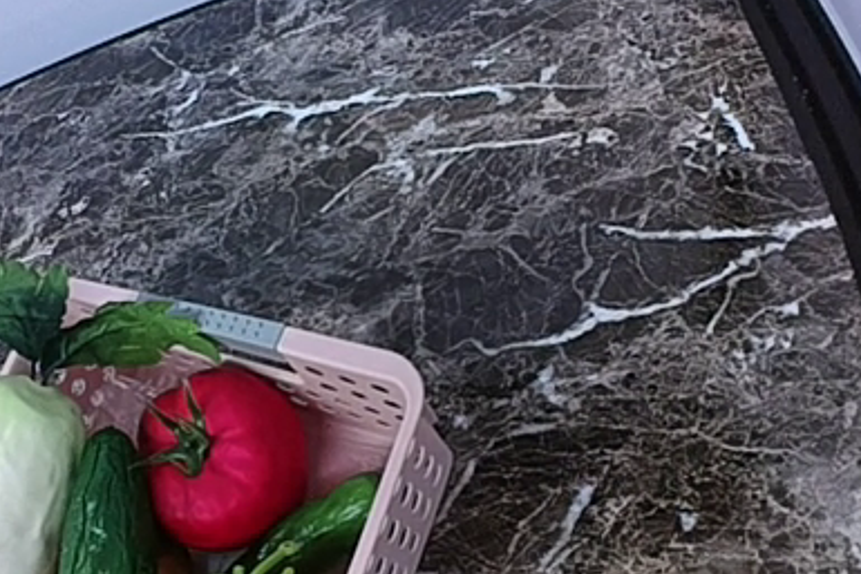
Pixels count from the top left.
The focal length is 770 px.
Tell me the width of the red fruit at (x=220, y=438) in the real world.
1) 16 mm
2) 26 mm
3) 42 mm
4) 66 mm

4

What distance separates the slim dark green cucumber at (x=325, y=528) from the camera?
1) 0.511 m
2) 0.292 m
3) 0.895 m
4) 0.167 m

2

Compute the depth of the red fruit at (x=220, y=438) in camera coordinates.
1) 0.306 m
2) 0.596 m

1

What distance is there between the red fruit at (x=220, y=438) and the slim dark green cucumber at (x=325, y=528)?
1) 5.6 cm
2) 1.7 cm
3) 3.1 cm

1

